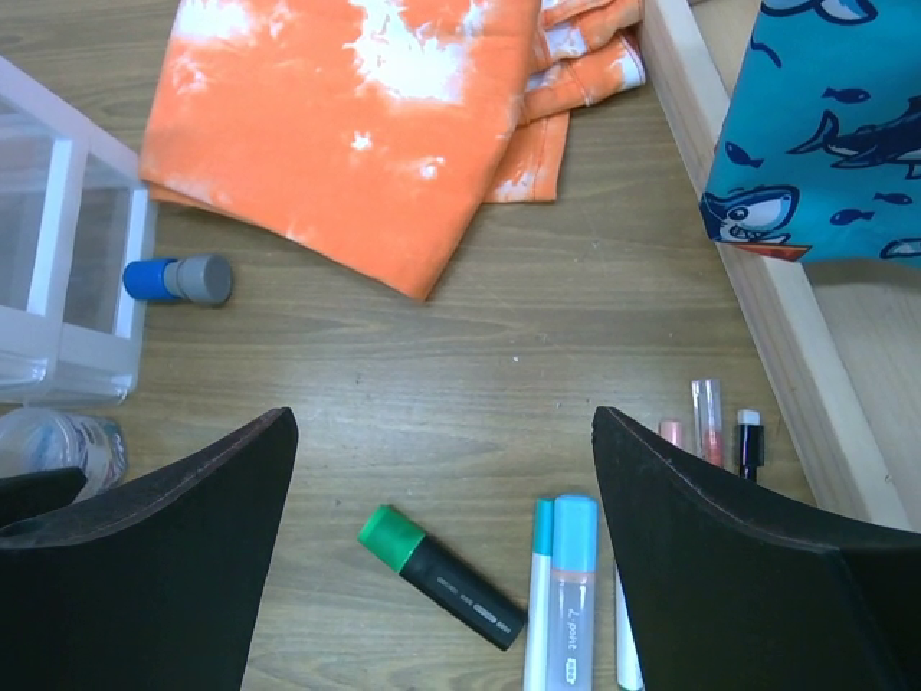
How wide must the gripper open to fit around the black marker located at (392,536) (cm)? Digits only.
2.6
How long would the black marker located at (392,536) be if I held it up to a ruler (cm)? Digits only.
10.3
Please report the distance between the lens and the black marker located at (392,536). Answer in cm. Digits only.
32.5
